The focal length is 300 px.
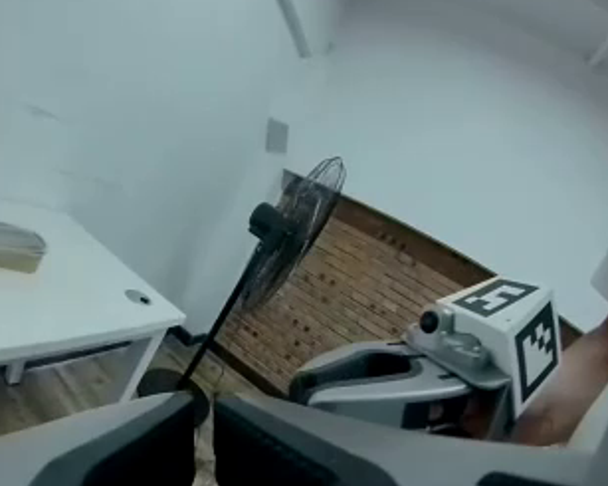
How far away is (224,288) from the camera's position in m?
1.963

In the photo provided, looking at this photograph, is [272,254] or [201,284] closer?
[272,254]

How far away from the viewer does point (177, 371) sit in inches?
61.30

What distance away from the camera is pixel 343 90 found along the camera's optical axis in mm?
1903

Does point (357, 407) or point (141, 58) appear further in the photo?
point (141, 58)

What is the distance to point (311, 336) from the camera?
1988 mm

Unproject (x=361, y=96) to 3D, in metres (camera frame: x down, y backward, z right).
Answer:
(-0.929, -1.883, 0.399)

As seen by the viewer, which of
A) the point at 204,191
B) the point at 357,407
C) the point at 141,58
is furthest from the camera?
the point at 204,191

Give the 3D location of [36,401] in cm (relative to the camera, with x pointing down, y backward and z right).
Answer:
(65.1, -77.6, -101.4)

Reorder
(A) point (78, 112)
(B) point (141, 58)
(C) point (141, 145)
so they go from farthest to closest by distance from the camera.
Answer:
1. (C) point (141, 145)
2. (B) point (141, 58)
3. (A) point (78, 112)

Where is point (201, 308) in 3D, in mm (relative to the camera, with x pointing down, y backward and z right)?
(468, -1984, -710)

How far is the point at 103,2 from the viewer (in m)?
0.576

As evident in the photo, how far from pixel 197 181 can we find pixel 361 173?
99.7cm

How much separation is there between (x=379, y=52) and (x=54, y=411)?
8.784ft

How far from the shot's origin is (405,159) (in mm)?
1828

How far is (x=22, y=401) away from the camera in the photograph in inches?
28.45

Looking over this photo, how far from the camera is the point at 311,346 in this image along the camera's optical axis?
198.6cm

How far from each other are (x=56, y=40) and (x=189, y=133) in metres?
0.686

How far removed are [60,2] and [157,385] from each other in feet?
5.427

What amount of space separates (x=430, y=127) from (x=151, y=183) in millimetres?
1629

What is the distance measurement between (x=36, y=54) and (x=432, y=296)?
2.147 m

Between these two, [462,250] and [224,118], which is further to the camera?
[462,250]

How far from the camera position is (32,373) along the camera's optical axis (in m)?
0.861
